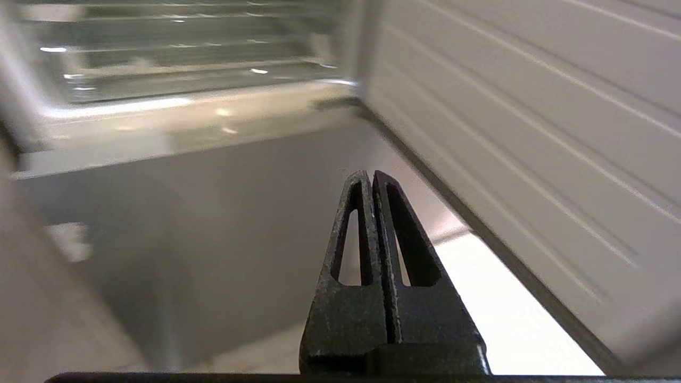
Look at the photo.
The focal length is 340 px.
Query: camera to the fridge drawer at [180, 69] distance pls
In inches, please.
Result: roughly 22.2 inches
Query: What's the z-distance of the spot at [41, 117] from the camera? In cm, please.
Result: roughly 47.9 centimetres
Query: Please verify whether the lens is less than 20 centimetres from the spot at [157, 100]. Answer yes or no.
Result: no
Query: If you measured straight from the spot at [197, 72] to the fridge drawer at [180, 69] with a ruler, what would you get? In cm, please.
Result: roughly 2.7 centimetres
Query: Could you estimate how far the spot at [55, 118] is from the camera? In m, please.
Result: roughly 0.491 metres
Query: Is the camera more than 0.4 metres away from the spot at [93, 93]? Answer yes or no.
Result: yes
